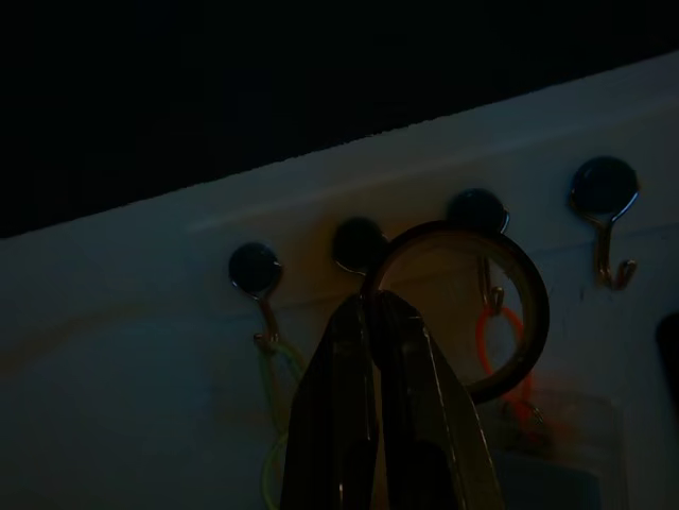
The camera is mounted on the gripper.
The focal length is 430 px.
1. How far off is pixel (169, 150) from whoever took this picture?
approximately 181mm
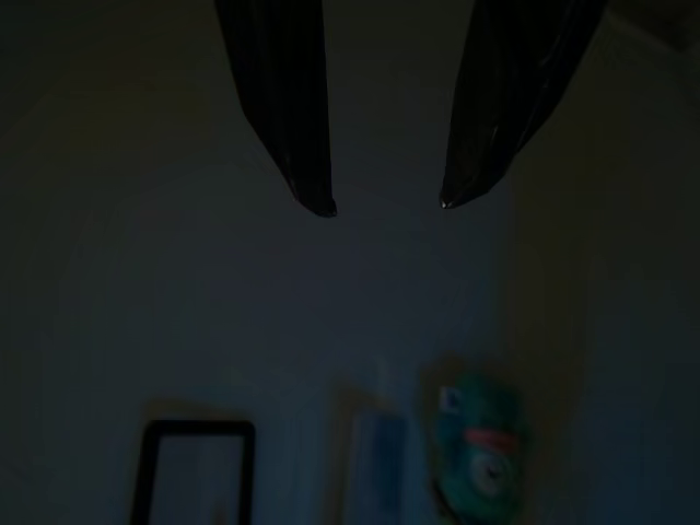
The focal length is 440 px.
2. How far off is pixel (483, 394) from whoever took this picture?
approximately 298mm
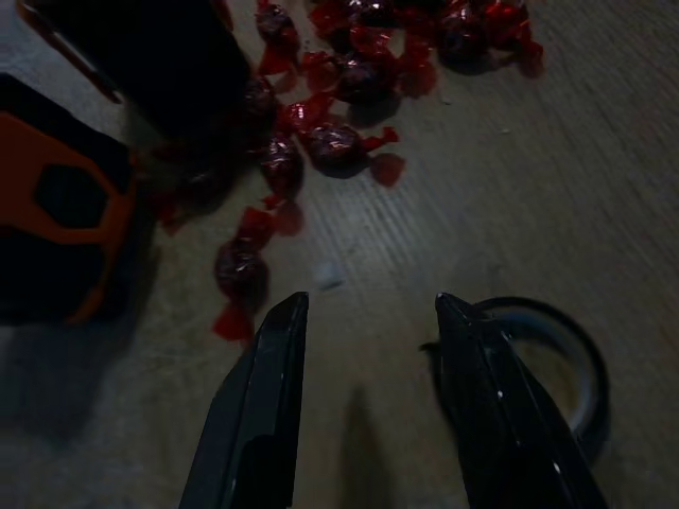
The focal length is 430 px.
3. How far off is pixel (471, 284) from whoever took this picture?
approximately 145mm
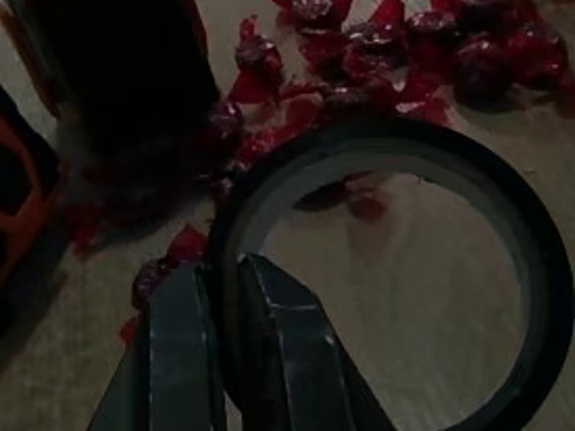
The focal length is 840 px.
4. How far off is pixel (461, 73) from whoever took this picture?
approximately 292mm
